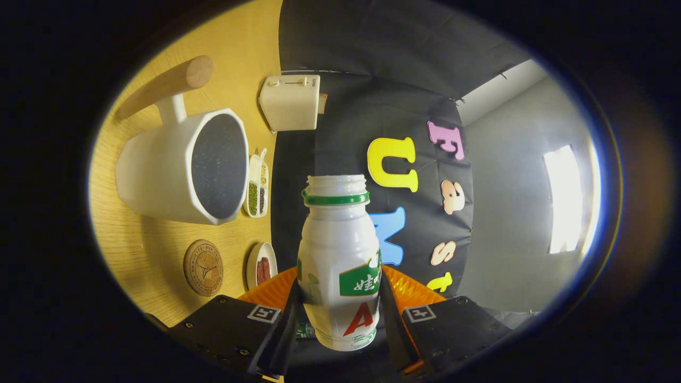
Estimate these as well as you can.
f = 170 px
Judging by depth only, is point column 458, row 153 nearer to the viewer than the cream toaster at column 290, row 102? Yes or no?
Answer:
No
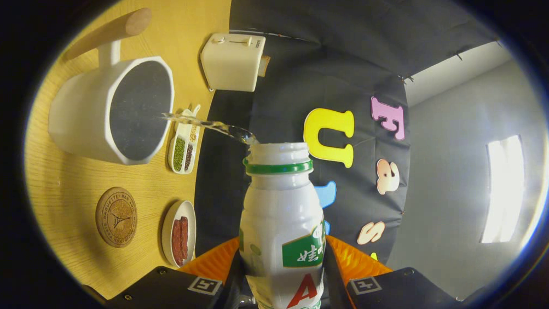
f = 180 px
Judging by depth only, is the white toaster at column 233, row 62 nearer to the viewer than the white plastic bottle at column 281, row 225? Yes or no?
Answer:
No
